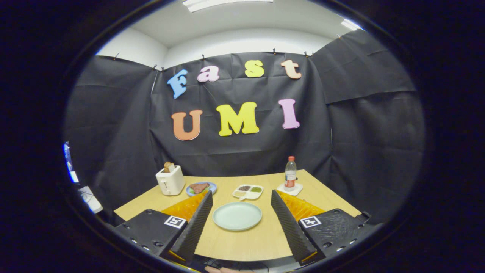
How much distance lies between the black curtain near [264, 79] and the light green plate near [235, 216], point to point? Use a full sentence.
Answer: distance from the black curtain near [264, 79] to the light green plate near [235, 216] is roughly 1228mm
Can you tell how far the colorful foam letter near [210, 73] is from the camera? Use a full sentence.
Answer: The range from the camera to the colorful foam letter near [210, 73] is 1006mm.
